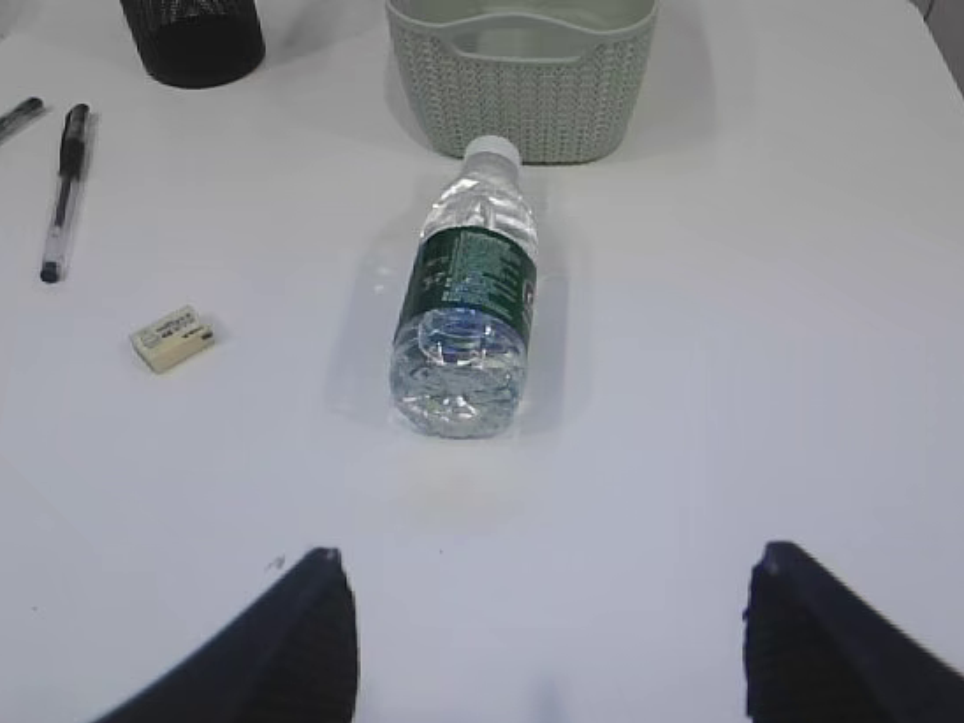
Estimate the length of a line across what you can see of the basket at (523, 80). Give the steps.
Real size ≈ 13.6 cm
Edges: (401, 82), (641, 82)
Apparent size = 641 - 401 = 240 px
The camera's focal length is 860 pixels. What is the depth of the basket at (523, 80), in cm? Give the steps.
Depth = focal length * real size / apparent size = 860 * 13.6 / 240 = 48.7 cm
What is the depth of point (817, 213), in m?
0.503
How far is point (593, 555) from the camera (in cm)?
36.5
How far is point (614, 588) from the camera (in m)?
0.357
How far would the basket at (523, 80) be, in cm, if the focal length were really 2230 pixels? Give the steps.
Depth = focal length * real size / apparent size = 2230 * 13.6 / 240 = 126.4 cm
